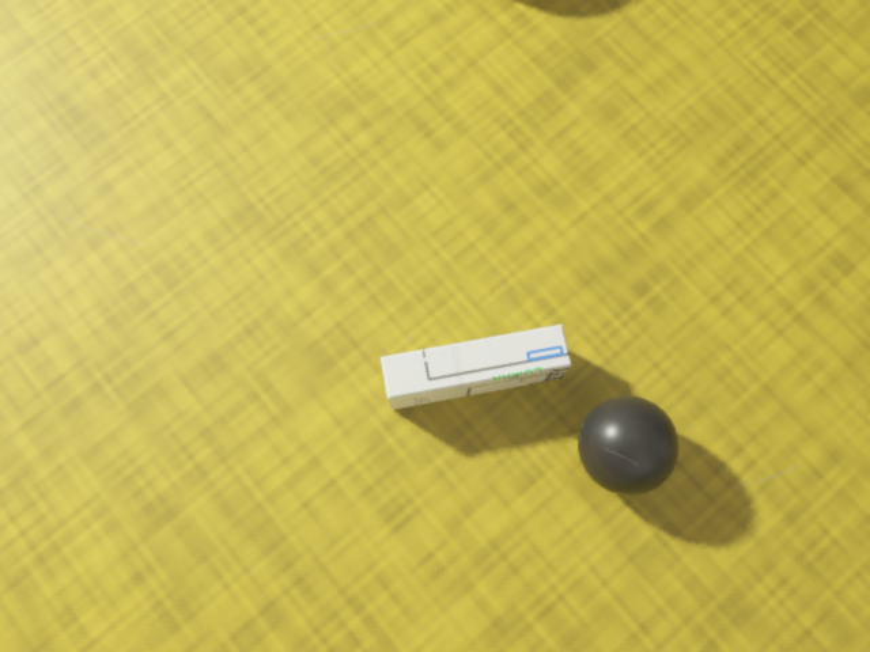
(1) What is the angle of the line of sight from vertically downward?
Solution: 14 degrees
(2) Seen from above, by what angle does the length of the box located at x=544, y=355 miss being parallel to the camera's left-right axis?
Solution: 10 degrees
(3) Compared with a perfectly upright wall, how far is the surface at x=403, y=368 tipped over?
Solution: 90 degrees
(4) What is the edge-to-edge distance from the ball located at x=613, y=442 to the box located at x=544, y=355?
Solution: 2 cm
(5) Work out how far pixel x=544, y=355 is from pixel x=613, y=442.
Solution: 4 cm
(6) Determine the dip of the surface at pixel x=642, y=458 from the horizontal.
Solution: 21 degrees
